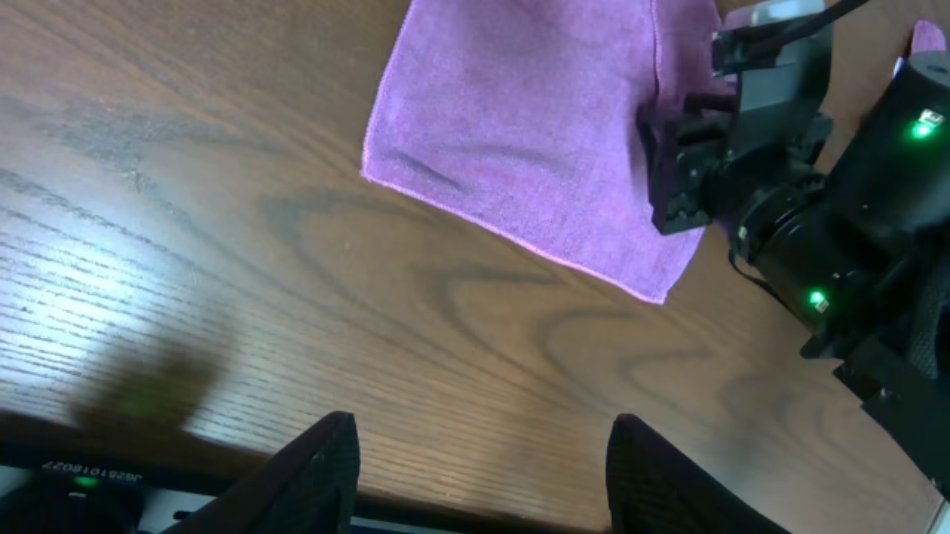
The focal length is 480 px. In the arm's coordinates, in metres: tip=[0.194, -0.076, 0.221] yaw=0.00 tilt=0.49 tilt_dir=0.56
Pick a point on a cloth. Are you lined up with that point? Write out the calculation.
Cloth: pixel (520, 134)
Going straight down, the gripper lands at: (322, 252)
Error right in the picture: about 0.138 m
Error up in the picture: about 0.077 m
Picture right, in the arm's axes = (cos(yaw), sin(yaw)) = (cos(0.00), sin(0.00)) = (1.000, 0.000)
Picture up, in the arm's axes = (-sin(yaw), cos(yaw)) = (0.000, 1.000)
Move = error right * picture right + error up * picture up = 0.138 * (1.000, 0.000) + 0.077 * (0.000, 1.000) = (0.138, 0.077) m
New position = tip + move = (0.194, -0.076) + (0.138, 0.077) = (0.332, 0.001) m
Length of the move = sqrt(0.138^2 + 0.077^2) = 0.158 m
Lined up (within 0.02 m)? 0.158 >= 0.02, so no
